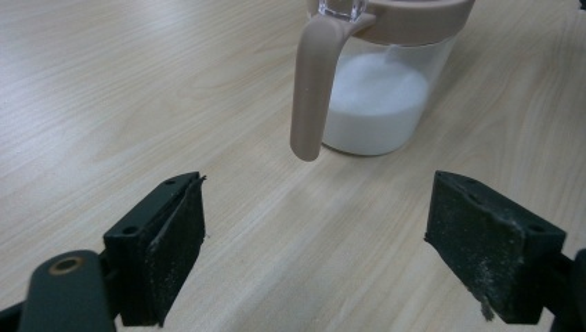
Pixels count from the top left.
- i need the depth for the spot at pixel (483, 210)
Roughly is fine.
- 7cm.
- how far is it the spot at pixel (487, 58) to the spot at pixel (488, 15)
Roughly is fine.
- 10cm.
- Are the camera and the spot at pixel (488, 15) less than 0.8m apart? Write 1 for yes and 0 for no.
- 1
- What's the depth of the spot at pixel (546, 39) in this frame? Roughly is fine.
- 30cm.
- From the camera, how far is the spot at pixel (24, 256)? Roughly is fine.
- 15cm.
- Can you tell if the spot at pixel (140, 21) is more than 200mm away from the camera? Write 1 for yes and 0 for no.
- 1
